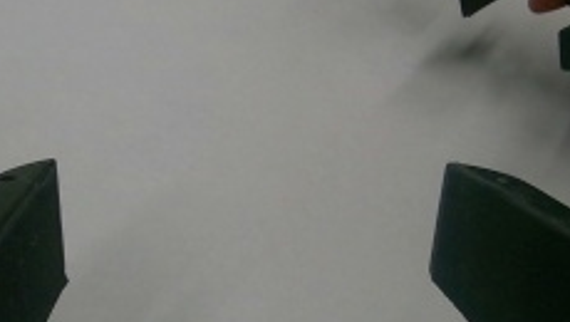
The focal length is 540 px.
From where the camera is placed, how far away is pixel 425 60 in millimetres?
350

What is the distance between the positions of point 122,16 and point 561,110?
0.28 m

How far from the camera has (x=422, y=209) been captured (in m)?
0.26

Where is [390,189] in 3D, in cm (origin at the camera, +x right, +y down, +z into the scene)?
(4.7, 1.4, 26.1)

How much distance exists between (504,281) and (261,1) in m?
0.26

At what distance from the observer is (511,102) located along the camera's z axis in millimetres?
356

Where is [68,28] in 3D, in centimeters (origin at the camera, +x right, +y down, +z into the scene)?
(-10.2, -6.3, 24.3)

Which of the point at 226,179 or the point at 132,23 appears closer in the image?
the point at 226,179

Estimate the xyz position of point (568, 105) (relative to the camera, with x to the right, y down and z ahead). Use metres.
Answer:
(0.178, -0.035, 0.380)

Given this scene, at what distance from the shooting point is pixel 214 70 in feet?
0.87

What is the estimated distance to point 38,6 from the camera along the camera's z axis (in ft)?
0.80

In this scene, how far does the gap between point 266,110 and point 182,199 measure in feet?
0.24

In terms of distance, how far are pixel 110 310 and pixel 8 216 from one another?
0.341 ft

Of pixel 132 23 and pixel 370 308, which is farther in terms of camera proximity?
pixel 132 23

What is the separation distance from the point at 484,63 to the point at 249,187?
0.718 feet

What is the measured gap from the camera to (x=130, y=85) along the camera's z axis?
0.772 feet

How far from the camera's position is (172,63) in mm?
256

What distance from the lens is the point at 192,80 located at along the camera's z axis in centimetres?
25.4

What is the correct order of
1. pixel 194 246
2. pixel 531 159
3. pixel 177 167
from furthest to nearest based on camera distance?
pixel 531 159
pixel 177 167
pixel 194 246

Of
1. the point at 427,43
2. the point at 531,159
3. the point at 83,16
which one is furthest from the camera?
the point at 427,43

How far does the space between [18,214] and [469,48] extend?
0.35 metres

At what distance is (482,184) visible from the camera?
9.7cm
